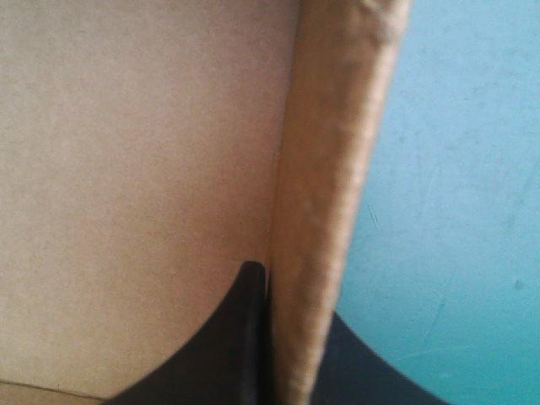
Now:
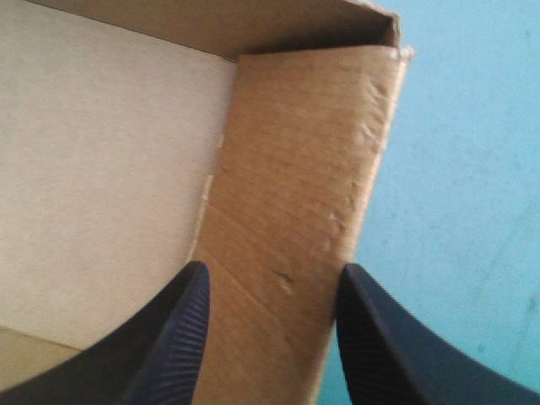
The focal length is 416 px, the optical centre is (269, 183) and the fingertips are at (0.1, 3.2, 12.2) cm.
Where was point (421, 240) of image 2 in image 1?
[438, 166]
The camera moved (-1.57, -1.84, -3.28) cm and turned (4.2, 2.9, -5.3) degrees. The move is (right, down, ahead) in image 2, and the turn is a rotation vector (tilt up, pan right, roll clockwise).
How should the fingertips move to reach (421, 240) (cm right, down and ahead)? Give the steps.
Match in image 1: (438, 166)
Lens distortion: small
Without the rotation = (438, 166) rotated by (-4.2, -2.9, 5.3) degrees = (414, 211)
Parallax in y = 211 - 240 = -29 px
Pixels from centre = 211 - 183 = 28 px
Depth = (focal length * move down - pixels from centre * move ahead) / parallax = (416 * (-1.84) - 28 * (-3.28)) / (-29) = (-765.44 - (-91.84)) / (-29) = -673.6 / (-29) = 23.2 cm
Right of the camera = (x - centre x) * depth / focal length = (421 - 269) * 23.2 / 416 = 8.5 cm
Down from the camera = (y - centre y) * depth / focal length = (240 - 183) * 23.2 / 416 = 3.2 cm
Offset = (right, down, depth) - fingertips = (8.5, 3.2, 23.2) - (0.1, 3.2, 12.2) = (8.4, 0.0, 11.0) cm
Would the fingertips close on that exact spot? no
